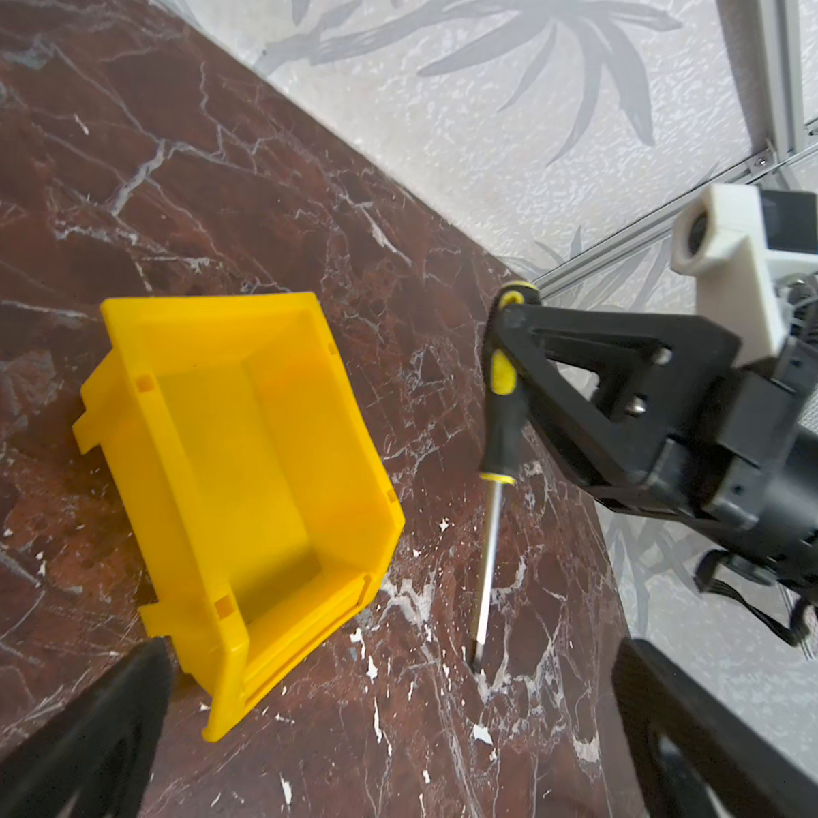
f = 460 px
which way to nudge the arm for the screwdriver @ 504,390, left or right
Should be right.
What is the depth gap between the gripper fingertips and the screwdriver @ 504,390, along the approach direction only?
11.7 centimetres from the fingertips.
